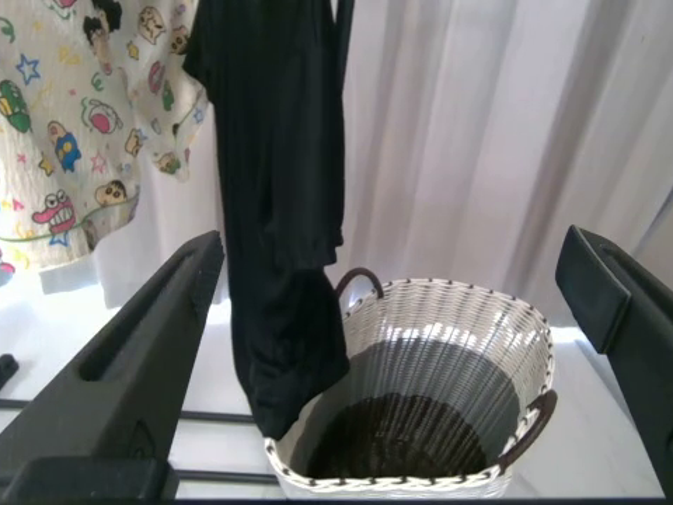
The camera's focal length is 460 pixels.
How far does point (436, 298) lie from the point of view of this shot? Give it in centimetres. 82.2 cm.
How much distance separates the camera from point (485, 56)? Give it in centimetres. 100.7 cm.
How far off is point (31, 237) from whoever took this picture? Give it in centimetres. 49.8 cm.
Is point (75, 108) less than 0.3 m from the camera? Nope.
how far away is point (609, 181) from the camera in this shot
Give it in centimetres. 114.8 cm.
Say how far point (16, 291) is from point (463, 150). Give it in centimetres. 125.9 cm.
